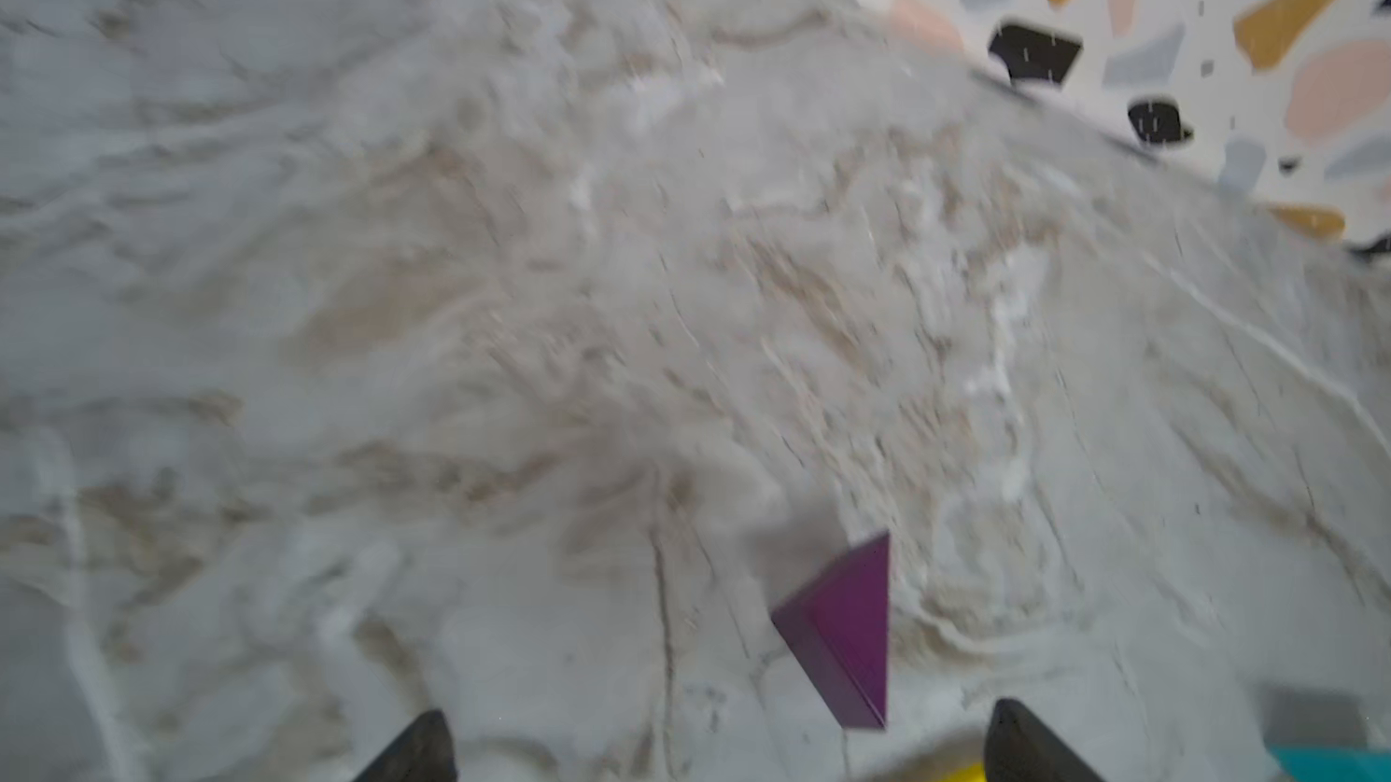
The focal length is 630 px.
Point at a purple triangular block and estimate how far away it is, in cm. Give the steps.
Position in the image: (829, 621)
Opposite edges: (777, 629), (888, 630)
Apparent size = √((888 − 777)² + (630 − 629)²) = 111 px
Real size ≈ 3.6 cm
Distance from the camera = focal length × real size / apparent size = 630 × 3.6 / 111 = 20.4 cm
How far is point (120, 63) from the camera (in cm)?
23.3
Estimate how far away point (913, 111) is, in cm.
35.0
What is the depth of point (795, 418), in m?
0.251
